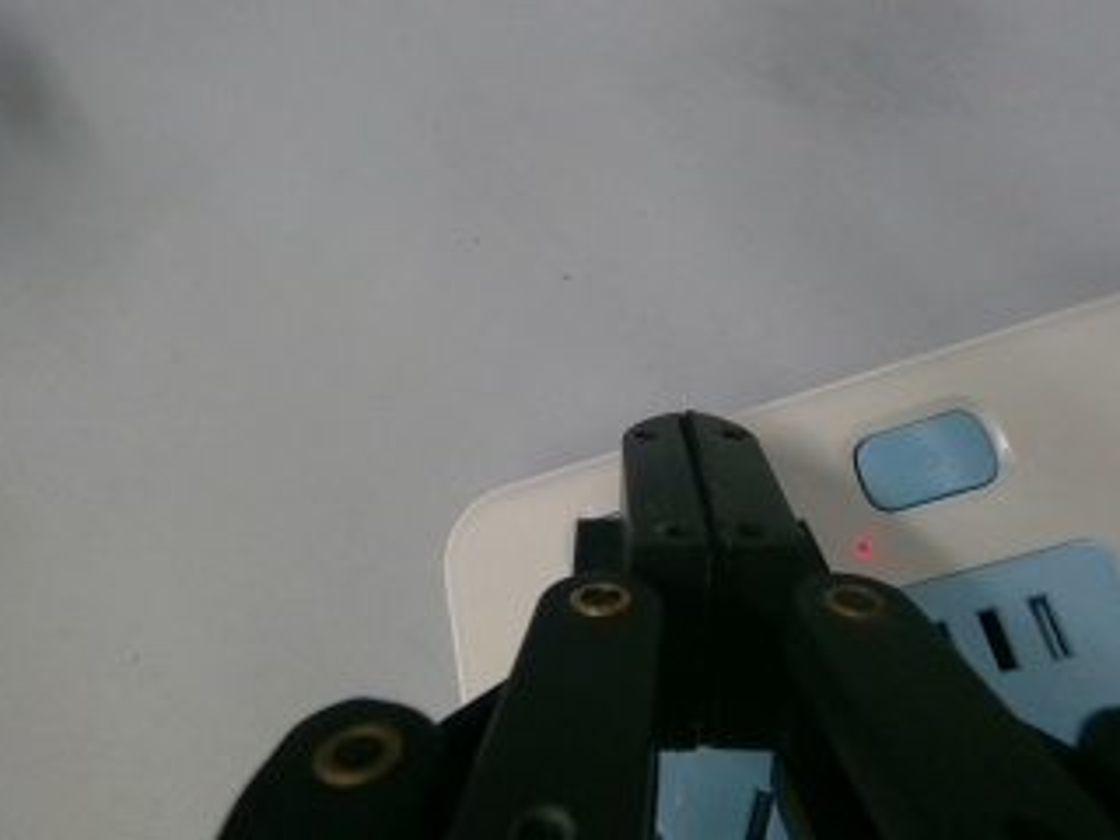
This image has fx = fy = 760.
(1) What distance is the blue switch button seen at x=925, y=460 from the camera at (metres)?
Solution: About 0.11 m.
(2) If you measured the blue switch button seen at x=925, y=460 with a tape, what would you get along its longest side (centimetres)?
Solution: Around 2 cm, longest side.
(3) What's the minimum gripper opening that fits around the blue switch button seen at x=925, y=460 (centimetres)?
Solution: That'd be about 1 cm.
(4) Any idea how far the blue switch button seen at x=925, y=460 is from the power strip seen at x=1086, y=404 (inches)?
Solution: Looks like 1 in.
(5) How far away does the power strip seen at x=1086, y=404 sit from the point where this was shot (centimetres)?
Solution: Maybe 10 cm.
